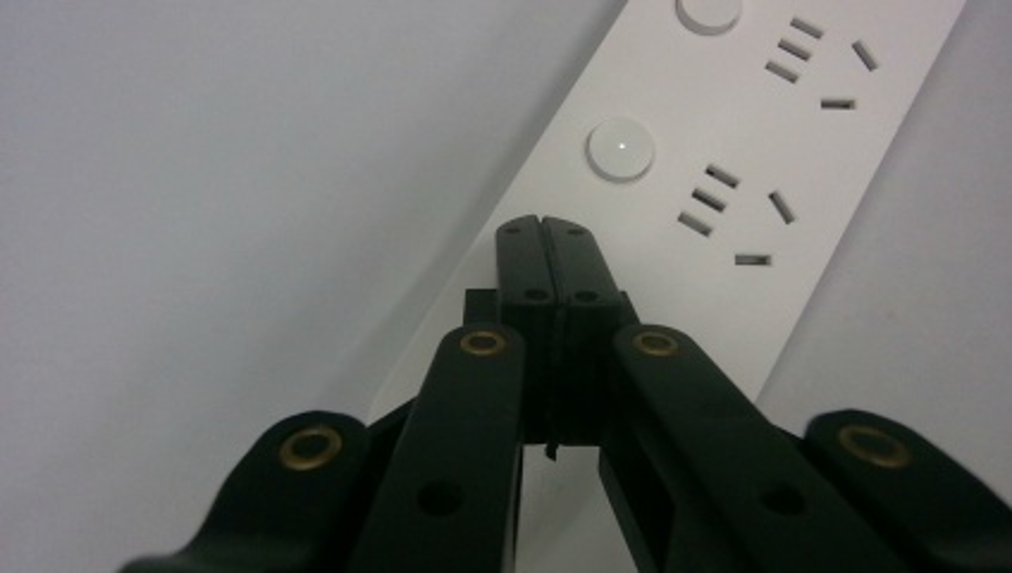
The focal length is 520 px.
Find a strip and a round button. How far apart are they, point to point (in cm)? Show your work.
Strip: at (764, 153), depth ≈ 11.4 cm
Round button: at (621, 149), depth ≈ 11.4 cm
Difference in the image plane ≈ 3.2 cm
Depth difference = 11.4 − 11.4 = 0.0 cm
Distance = √(difference in the image plane² + depth difference²) = √(3.2² + 0.0²) = 3.2 cm
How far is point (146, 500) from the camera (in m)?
0.132
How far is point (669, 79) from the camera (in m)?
0.118
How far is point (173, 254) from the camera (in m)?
0.144
